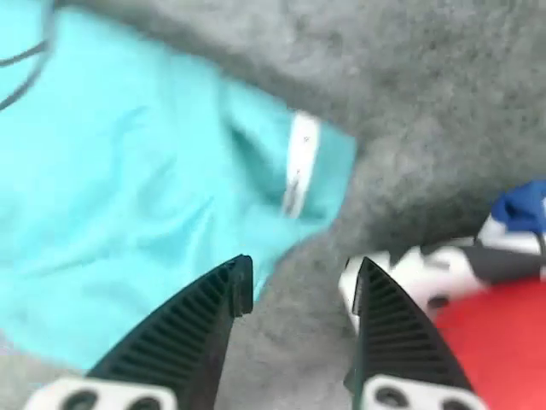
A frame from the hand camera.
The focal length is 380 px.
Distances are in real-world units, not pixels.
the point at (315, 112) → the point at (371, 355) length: 4.4 inches
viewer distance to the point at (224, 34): 6.1 inches
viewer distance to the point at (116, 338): 9.4 inches
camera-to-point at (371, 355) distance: 3.4 inches
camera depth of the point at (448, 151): 6.9 inches
